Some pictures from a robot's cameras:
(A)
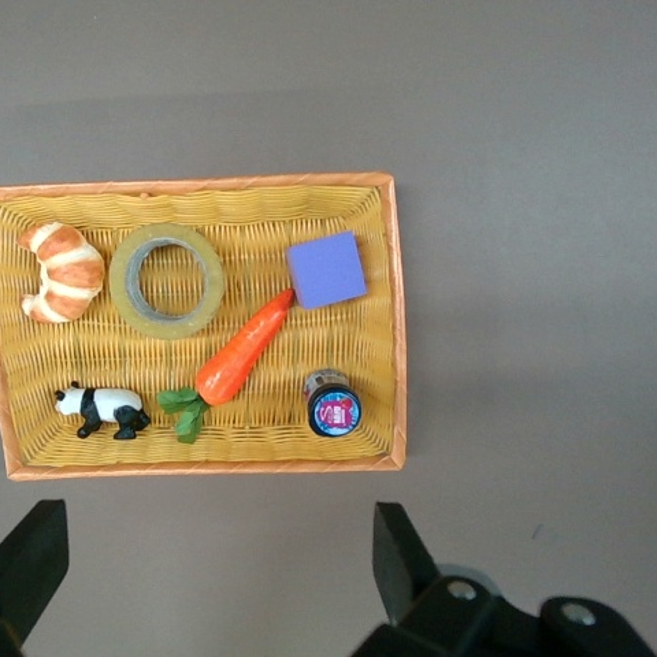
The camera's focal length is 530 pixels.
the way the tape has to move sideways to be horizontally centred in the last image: right.
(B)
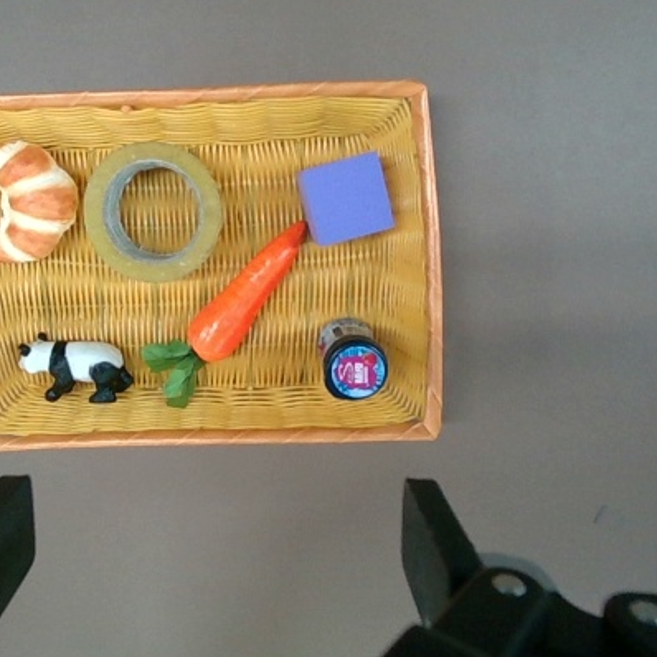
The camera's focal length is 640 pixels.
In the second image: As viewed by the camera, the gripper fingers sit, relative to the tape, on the right.
